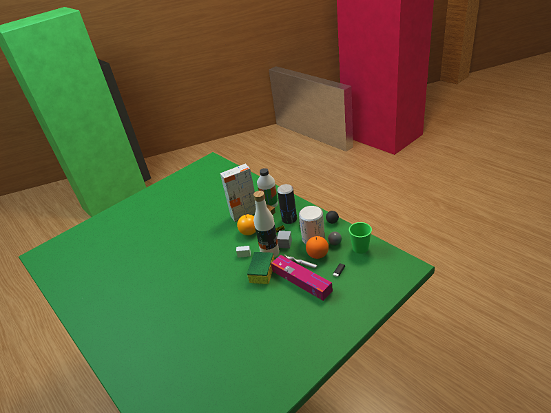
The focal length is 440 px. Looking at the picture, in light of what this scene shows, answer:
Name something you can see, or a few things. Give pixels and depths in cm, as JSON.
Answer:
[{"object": "box", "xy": [302, 277], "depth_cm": 123.6}, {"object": "cup", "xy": [360, 241], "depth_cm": 129.3}, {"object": "cube", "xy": [284, 239], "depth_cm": 137.2}, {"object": "ball", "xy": [335, 238], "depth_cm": 134.8}]

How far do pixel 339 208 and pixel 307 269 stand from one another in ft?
4.992

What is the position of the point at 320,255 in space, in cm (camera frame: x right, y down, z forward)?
(13.4, 14.5, 130.6)

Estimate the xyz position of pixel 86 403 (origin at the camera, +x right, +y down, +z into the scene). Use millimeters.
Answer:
(-824, 857, 1911)

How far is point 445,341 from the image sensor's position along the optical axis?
192.0 centimetres

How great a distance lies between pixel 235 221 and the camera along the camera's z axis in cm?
153.2

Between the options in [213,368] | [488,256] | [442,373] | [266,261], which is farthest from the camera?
[488,256]

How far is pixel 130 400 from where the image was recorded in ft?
3.439

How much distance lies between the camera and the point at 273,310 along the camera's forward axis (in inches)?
47.48

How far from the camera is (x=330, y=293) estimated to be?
1.224 metres

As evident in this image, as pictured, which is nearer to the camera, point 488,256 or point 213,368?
point 213,368

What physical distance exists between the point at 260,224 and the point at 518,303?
4.720 feet

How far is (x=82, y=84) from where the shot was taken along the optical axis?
2589 mm

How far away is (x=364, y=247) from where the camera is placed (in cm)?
131.3

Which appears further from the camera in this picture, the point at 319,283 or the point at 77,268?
the point at 77,268

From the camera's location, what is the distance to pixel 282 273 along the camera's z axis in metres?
1.283

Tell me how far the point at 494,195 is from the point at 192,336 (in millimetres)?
2171

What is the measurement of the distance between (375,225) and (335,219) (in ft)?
3.966
